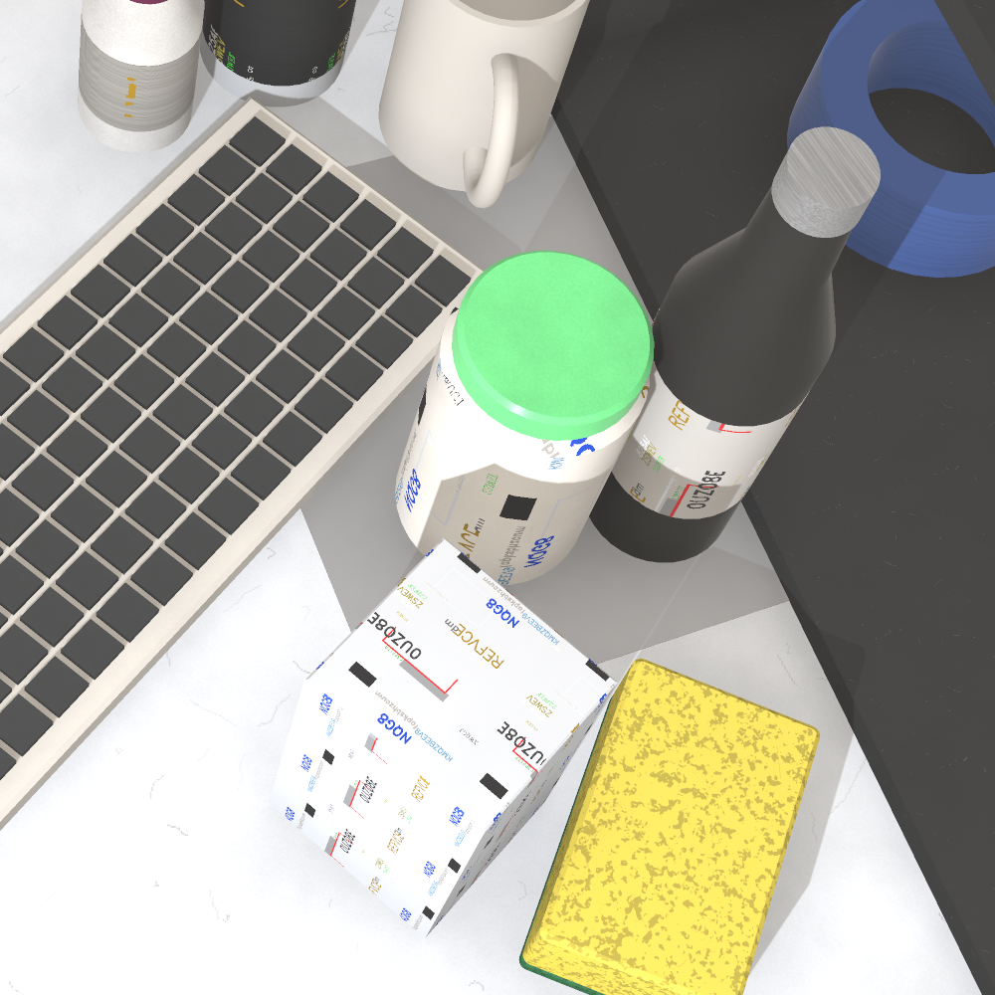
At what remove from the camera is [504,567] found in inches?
35.28

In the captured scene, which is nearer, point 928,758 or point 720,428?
point 720,428

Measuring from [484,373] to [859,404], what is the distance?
224 millimetres

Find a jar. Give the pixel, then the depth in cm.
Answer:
(524,412), 79.9 cm

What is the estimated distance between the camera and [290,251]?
94.6cm

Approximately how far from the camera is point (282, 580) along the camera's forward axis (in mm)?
903

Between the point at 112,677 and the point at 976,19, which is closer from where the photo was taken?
the point at 976,19

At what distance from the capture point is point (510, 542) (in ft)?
2.875

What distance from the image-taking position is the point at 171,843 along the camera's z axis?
2.791 feet

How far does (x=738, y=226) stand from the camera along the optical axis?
99.6 centimetres

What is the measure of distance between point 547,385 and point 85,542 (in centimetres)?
19.1

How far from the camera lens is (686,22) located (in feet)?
3.405

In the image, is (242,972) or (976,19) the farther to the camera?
(242,972)

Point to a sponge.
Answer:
[672,842]

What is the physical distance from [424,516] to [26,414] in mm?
153

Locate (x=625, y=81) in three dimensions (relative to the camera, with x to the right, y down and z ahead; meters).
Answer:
(0.054, -0.176, 1.018)

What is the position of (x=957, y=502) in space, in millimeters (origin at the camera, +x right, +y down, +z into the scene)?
(183, 2, 957)

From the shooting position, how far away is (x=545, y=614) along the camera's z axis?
3.005 ft

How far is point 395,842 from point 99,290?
10.12 inches
